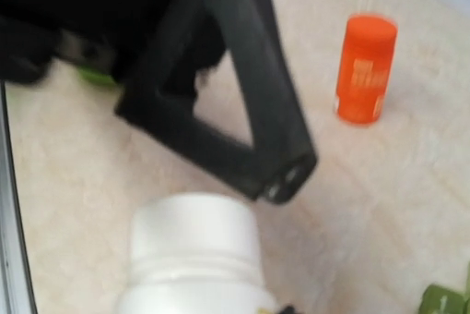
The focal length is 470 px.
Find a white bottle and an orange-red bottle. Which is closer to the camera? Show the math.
White bottle: at (194, 242), depth ~ 8.6 cm
Orange-red bottle: at (370, 34), depth ~ 42.7 cm
Depths: 8.6 < 42.7
Closer: white bottle
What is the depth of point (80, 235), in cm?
38.6
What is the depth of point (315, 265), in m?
0.351
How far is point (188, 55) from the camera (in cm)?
14.5
